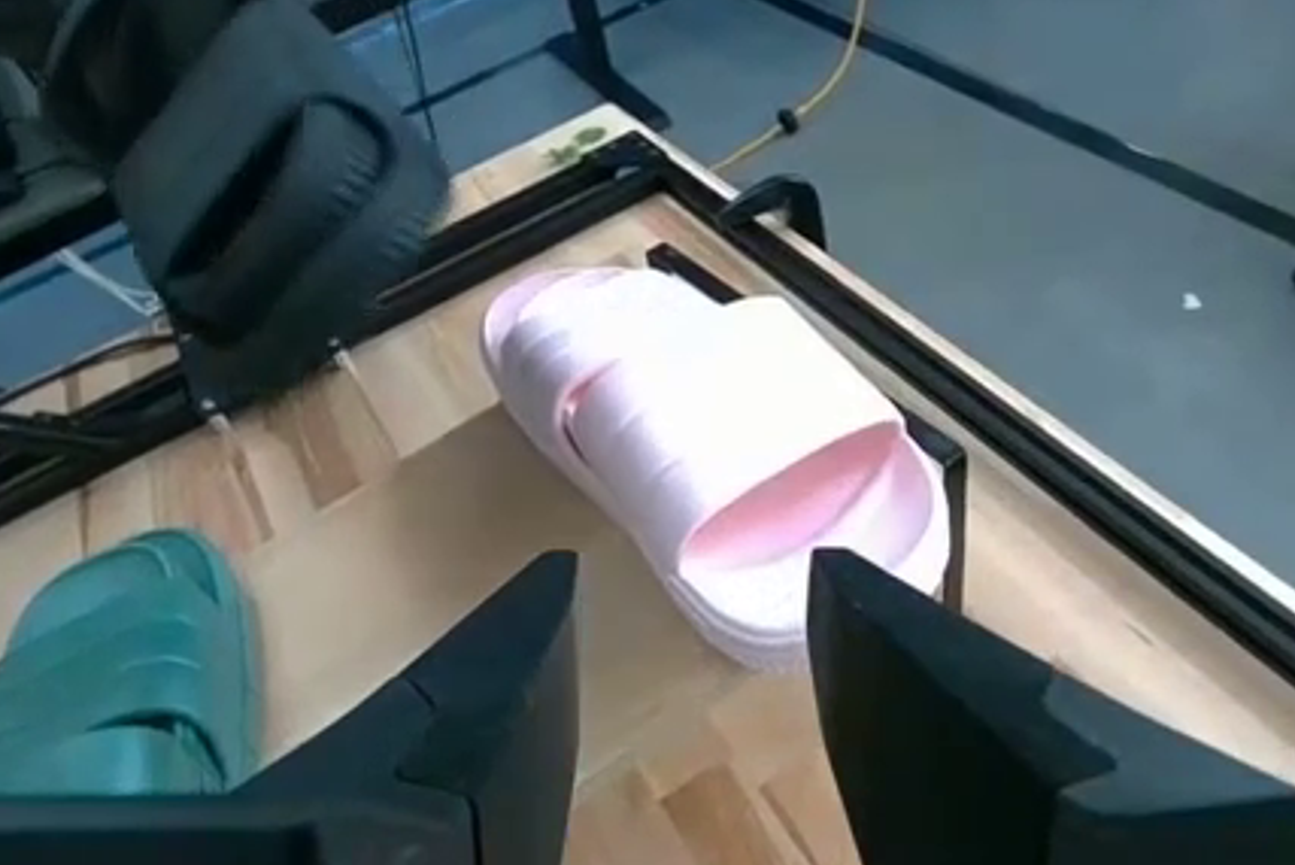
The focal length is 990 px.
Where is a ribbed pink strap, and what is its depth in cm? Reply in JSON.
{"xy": [720, 405], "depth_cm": 33.4}
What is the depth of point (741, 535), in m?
0.32
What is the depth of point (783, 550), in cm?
32.2
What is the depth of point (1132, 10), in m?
2.71
